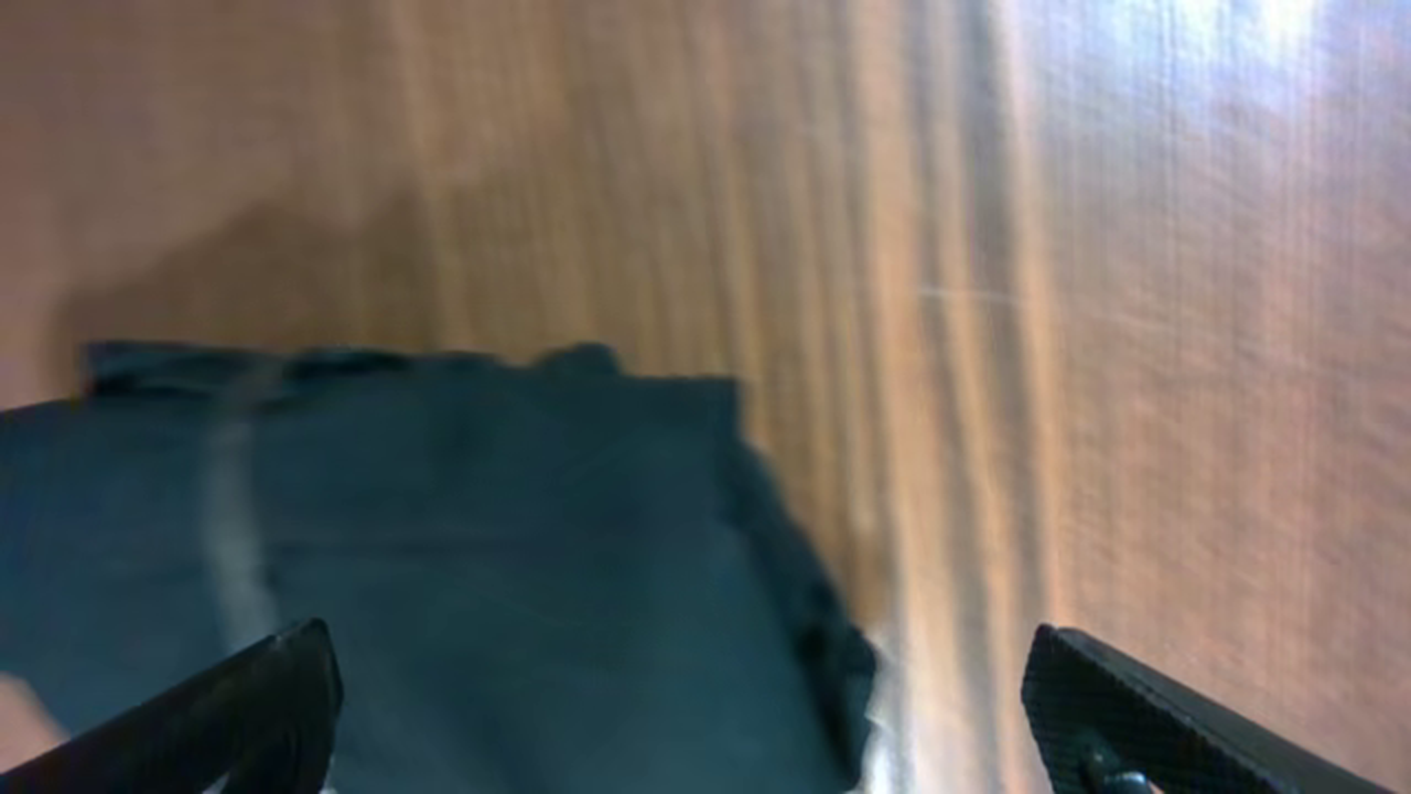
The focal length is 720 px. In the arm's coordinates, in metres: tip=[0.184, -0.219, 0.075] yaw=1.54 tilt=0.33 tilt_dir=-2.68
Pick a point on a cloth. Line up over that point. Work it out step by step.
Cloth: at (532, 537)
Where the gripper would land: (727, 571)
Error right in the image ≈ -0.037 m
Error up in the image ≈ 0.003 m
Image right, in the arm's axes = (cos(yaw), sin(yaw)) = (cos(1.54), sin(1.54)) = (0.031, 1.000)
Image up, in the arm's axes = (-sin(yaw), cos(yaw)) = (-1.000, 0.031)
Move = error right × image right + error up × image up = -0.037 × (0.031, 1.000) + 0.003 × (-1.000, 0.031) = (-0.004, -0.037) m
New position = tip + move = (0.184, -0.219) + (-0.004, -0.037) = (0.180, -0.256) m
Length of the move = √((-0.004)² + (-0.037)²) = 0.037 m
Lined up before moving (within 0.02 m)? 0.037 ≥ 0.02, so no
